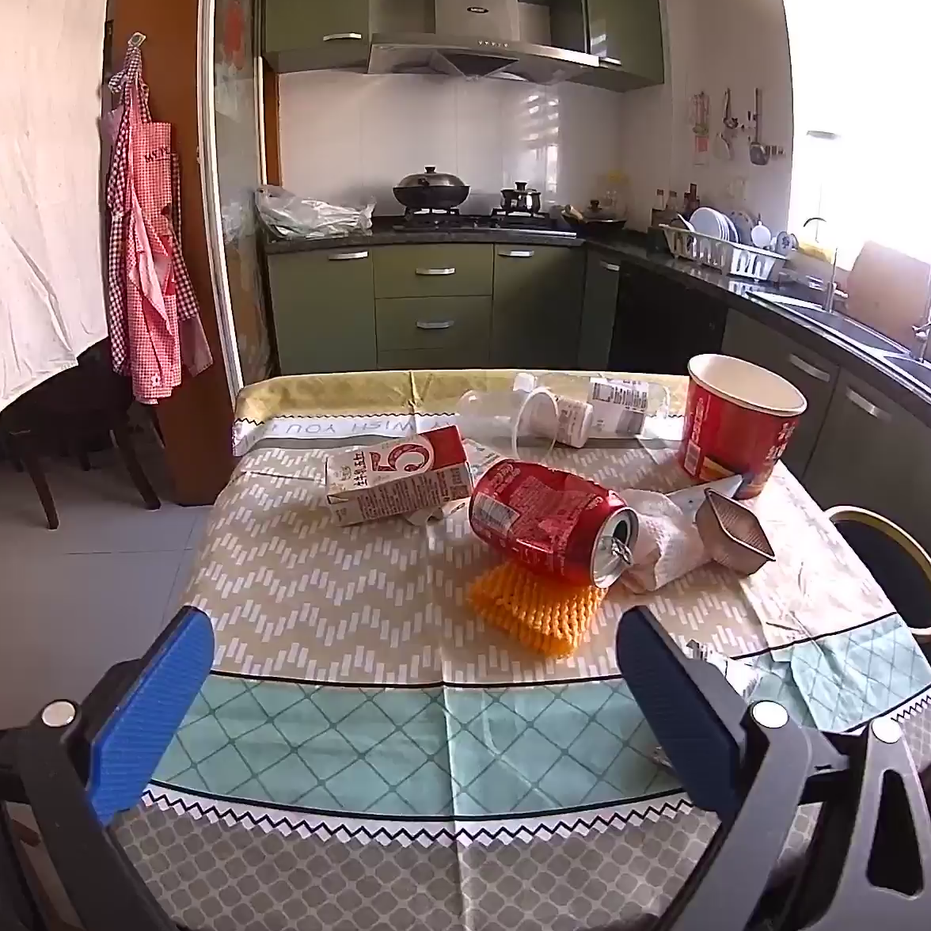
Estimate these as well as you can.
How much is the width of the milk carton?
A) 1.0 centimetres
B) 3.4 centimetres
C) 1.8 centimetres
D) 6.1 centimetres
D)
Whats the length of the milk carton
A) 11.0 centimetres
B) 23.6 centimetres
A)
Which is closest to the camera between the table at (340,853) and the crumpled paper towel?
A) the crumpled paper towel
B) the table
B)
Which one is more in the foreground, the red noodle bowl or the dented red can?
A) the red noodle bowl
B) the dented red can
B)
Tell me the distance from the viewpoint to the milk carton.
A) 37.1 centimetres
B) 21.6 centimetres
A)
